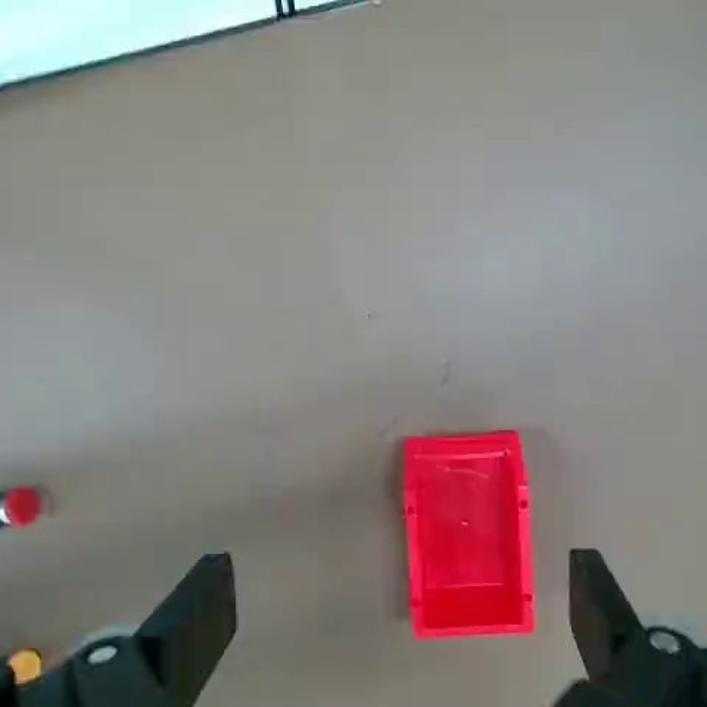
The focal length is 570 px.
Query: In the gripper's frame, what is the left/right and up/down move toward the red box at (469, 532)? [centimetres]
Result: Move 3.8 cm to the right and 16.9 cm down.
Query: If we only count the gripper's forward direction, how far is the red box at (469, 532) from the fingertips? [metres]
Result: About 0.398 m along the axis.
